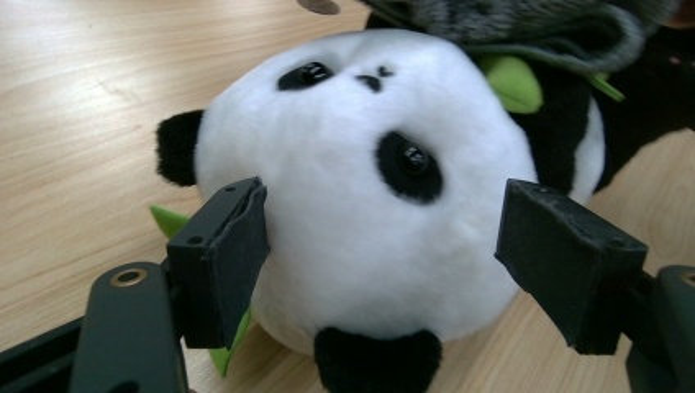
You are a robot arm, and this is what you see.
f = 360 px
the depth at the spot at pixel 164,269 (millimetres)? Tell me briefly.
=> It's 72 millimeters away.
the depth at the spot at pixel 426,336 (millimetres)? Tell me briefly.
=> It's 117 millimeters away.
the depth at the spot at pixel 315,17 (millimetres)? Tell me briefly.
=> It's 370 millimeters away.
the depth at the spot at pixel 272,257 (millimetres)? Tell me briefly.
=> It's 120 millimeters away.
the depth at the spot at pixel 48,81 (millimetres)? Tell me briefly.
=> It's 219 millimeters away.
the depth at the spot at pixel 220,311 (millimetres)? Tell me briefly.
=> It's 71 millimeters away.
how far the spot at pixel 307,243 from the spot at pixel 164,269
Give it in millimetres. Tell me briefly.
=> They're about 49 millimeters apart.
